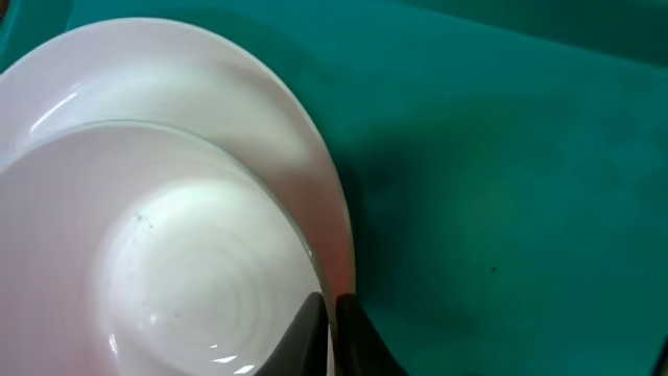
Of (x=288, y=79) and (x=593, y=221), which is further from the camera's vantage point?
(x=288, y=79)

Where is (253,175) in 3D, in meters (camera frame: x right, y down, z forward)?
(-0.028, -0.004, 0.124)

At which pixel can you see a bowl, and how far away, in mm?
(157,273), 129 mm

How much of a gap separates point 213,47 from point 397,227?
0.096 m

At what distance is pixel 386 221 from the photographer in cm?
12.4

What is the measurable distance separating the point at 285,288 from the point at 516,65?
11.4 centimetres

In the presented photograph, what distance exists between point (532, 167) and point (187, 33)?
0.442ft

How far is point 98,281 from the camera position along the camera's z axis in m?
0.128

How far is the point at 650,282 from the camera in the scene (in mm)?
106

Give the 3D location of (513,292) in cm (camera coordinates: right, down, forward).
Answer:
(6.2, 3.6, 11.4)

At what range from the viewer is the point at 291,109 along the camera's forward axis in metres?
0.126

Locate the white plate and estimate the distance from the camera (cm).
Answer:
(261, 115), 12.4 cm

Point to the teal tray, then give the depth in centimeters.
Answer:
(501, 188), 11.7 centimeters

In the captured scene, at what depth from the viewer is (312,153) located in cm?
12.2

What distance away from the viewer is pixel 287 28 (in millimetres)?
136

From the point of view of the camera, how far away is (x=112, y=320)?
128mm

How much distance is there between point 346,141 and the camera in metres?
0.129

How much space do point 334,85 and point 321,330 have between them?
91mm
